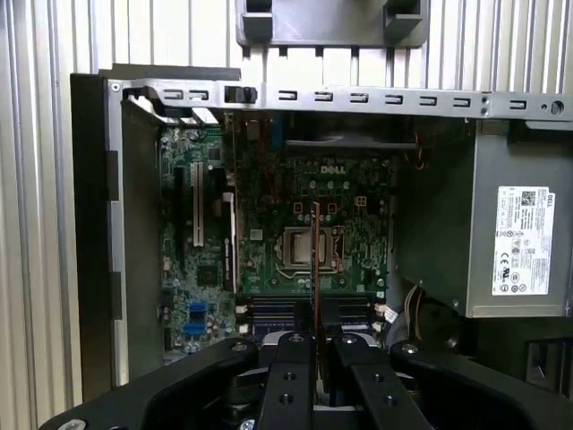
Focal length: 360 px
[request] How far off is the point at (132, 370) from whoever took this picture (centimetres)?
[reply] 24.6 centimetres
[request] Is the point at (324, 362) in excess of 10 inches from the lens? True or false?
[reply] False
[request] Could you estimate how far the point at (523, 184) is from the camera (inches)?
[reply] 9.7 inches
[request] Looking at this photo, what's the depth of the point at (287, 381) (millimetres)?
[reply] 88 millimetres
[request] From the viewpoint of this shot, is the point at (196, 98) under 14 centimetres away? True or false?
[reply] False
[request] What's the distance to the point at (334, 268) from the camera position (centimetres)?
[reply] 38.9 centimetres
